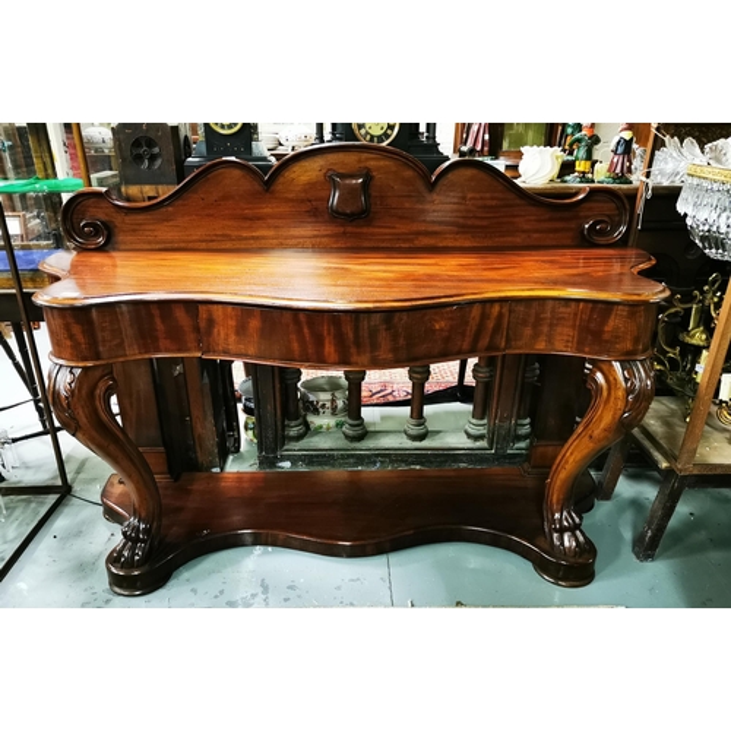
Estimate depth: the clock dial located at [376, 130]. Answer in meters. A rough figure will do.
About 2.3m.
Estimate depth: the ceramic figurine located at [584, 154]. Answer in meters. A rough figure will do.
About 2.6m.
Estimate depth: the lower shelf located at [344, 515]. Answer in meters. A rough figure will do.
About 2.5m.
Estimate depth: the spot at pixel [5, 313]. Answer in meters. A rough figure will do.
About 2.5m.
Estimate depth: the carved leg scroll located at [114, 449]. Answer in meters. A rough figure will do.
About 2.1m.
